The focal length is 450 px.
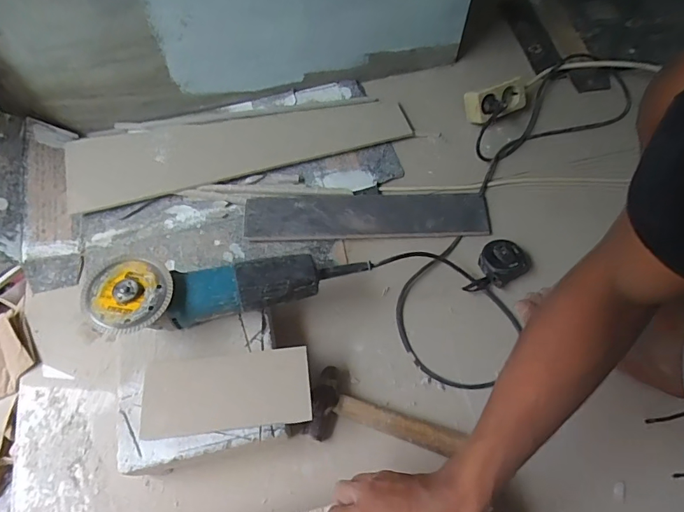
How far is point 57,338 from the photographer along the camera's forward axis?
2.114 ft

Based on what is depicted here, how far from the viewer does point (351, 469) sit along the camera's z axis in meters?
0.570

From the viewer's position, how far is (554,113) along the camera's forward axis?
0.878m

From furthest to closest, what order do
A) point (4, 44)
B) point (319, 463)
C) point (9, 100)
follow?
1. point (9, 100)
2. point (4, 44)
3. point (319, 463)

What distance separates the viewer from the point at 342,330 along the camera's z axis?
0.663 metres

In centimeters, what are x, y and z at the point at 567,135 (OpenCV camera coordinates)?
(42.3, -22.7, 84.8)

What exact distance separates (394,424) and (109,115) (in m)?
0.690

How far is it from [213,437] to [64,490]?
0.714 feet

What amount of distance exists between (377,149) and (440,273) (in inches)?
10.43

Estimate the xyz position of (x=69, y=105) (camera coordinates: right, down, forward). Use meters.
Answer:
(-0.450, -0.249, 0.749)

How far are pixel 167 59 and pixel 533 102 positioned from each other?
0.680 m

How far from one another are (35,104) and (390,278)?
2.081ft

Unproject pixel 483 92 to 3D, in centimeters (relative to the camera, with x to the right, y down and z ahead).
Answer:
(25.4, -29.4, 81.6)

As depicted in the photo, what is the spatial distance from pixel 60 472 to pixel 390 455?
0.422 meters

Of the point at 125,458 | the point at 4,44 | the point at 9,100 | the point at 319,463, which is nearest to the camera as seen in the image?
the point at 125,458

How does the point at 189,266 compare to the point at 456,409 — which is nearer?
the point at 456,409

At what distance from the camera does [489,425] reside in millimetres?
402

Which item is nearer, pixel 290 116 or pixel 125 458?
pixel 125 458

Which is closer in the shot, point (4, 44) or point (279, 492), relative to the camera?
point (279, 492)

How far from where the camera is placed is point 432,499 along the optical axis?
0.397 m

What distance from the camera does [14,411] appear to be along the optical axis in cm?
62.8

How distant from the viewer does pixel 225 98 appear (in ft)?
2.671

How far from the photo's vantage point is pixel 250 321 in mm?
594
